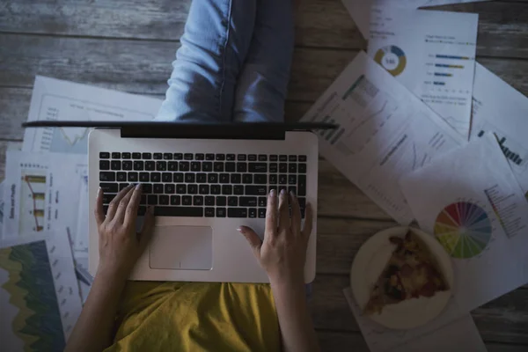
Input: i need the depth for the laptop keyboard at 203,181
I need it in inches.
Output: Roughly 37.3 inches.
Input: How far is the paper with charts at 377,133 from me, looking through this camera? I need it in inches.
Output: The depth is 46.1 inches.
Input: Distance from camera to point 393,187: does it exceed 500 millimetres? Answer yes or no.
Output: yes
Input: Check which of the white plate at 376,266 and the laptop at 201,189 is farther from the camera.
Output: The white plate is more distant.
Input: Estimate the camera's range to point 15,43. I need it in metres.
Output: 1.185 metres from the camera.
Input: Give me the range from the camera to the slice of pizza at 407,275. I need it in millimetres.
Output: That's 1154 millimetres.
